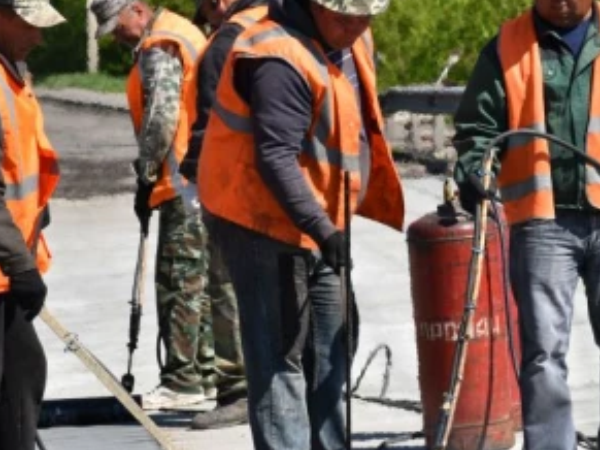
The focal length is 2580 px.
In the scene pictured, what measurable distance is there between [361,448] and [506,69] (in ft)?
7.32

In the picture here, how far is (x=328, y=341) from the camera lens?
8888mm

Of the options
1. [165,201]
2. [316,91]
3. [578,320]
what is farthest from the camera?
[578,320]

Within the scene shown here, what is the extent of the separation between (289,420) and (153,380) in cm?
499

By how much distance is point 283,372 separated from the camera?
8.74 metres

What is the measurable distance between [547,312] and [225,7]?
3.19 meters

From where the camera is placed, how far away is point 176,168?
40.2 feet

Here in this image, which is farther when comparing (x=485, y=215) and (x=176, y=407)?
(x=176, y=407)

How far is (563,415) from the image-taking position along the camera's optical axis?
29.9 ft

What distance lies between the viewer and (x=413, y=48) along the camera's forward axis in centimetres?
4492

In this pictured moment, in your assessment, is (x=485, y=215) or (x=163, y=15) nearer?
(x=485, y=215)

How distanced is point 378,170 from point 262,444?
110 cm

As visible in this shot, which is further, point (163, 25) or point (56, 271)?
point (56, 271)

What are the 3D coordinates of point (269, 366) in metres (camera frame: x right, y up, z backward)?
(-0.10, -0.48, -8.72)

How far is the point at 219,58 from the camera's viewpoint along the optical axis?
11.4 meters

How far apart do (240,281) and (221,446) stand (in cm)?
246

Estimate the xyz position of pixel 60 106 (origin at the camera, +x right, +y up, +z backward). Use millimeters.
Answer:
(-5677, 2815, -61649)

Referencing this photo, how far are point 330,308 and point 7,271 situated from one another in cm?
113

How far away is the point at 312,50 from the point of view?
8.63m

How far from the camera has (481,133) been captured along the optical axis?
922 cm

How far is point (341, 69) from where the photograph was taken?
894cm

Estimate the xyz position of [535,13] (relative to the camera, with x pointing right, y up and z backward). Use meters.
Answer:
(0.84, 0.76, -9.22)

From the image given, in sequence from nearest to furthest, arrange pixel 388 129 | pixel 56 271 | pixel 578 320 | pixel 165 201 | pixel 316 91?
pixel 316 91
pixel 165 201
pixel 578 320
pixel 56 271
pixel 388 129
